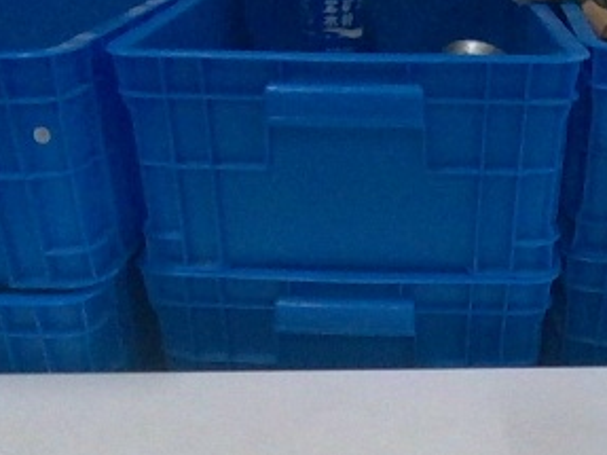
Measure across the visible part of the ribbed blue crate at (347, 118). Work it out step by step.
True size ≈ 28.8 cm
Edge pixels: (133, 115), (564, 123)
Size in pixels = √((564 − 133)² + (123 − 115)²) = 431 px
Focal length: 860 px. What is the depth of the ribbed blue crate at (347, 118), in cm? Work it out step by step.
Depth = focal length × true size / size in pixels = 860 × 28.8 / 431 = 57.5 cm
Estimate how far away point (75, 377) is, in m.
0.596
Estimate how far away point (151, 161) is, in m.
0.588
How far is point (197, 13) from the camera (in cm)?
73.9
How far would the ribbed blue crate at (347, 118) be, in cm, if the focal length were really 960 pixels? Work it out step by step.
Depth = focal length × true size / size in pixels = 960 × 28.8 / 431 = 64.1 cm
